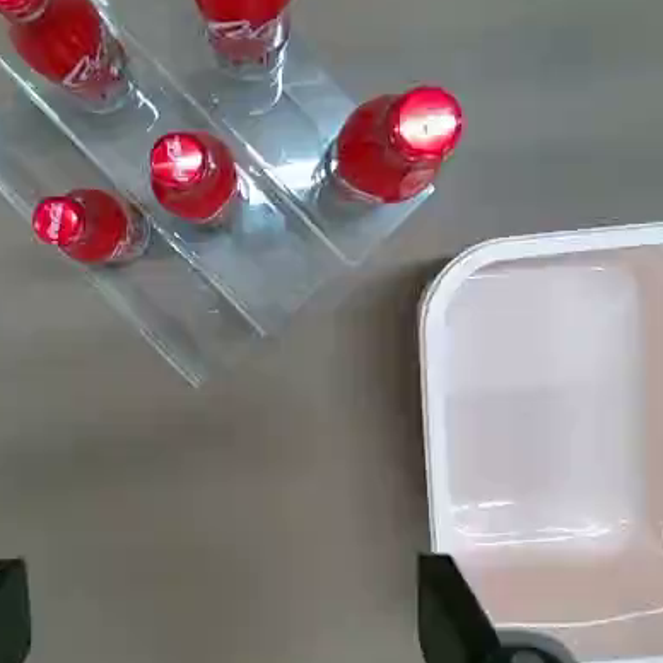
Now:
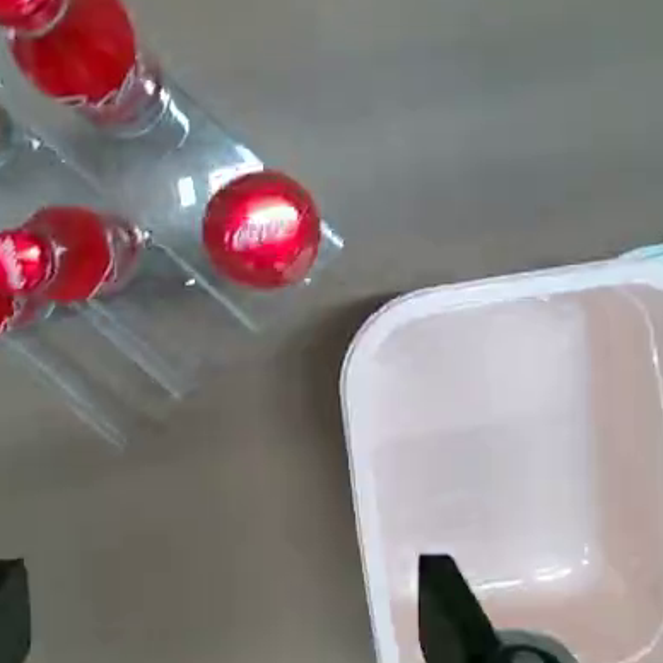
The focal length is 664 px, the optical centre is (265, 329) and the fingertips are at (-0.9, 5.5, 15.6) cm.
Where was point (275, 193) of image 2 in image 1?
[436, 98]
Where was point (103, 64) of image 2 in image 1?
out of view
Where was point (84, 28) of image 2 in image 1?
out of view
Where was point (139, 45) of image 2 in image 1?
out of view
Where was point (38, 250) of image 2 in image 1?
[199, 153]
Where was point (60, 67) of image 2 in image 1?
out of view
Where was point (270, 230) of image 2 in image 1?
[435, 126]
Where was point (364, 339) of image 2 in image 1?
[443, 282]
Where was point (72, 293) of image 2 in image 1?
[200, 210]
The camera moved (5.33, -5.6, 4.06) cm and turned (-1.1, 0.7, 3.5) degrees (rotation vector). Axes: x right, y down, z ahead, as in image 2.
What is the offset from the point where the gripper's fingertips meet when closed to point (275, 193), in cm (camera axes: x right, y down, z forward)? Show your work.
Match in image 1: (436, 98)
Lens distortion: small
Without the rotation = (436, 98) rotated by (1.1, -0.7, -3.5) degrees = (414, 74)
Shift in x = 414 − 275 = 139 px
Pixels from centre = 414 − 265 = 149 px
Depth = (focal length × move right − pixels from centre × move ahead) / shift = (664 × 5.33 − 149 × 4.06) / 139 = (3539.12 − 604.94) / 139 = 2934.18 / 139 = 21.1 cm
Right of the camera = (x − centre x) × depth / focal length = (275 − 265) × 21.1 / 664 = 0.3 cm
Down from the camera = (y − centre y) × depth / focal length = (193 − 329) × 21.1 / 664 = -4.3 cm
Offset = (right, down, depth) − fingertips = (0.3, -4.3, 21.1) − (-0.9, 5.5, 15.6) = (1.2, -9.8, 5.5) cm
Is that point where the fingertips would close? no
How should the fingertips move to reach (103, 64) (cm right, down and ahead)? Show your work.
Match in image 1: out of view, so can't triangulate
Depth ≈ 26.2 cm
Right of the camera = (x − centre x) × depth / focal length = (103 − 265) × 26.2 / 664 = -6.4 cm
Down from the camera = (y − centre y) × depth / focal length = (64 − 329) × 26.2 / 664 = -10.5 cm
Offset = (right, down, depth) − fingertips = (-6.4, -10.5, 26.2) − (-0.9, 5.5, 15.6) = (-5.5, -16.0, 10.6) cm
Is that point where the fingertips would close? no
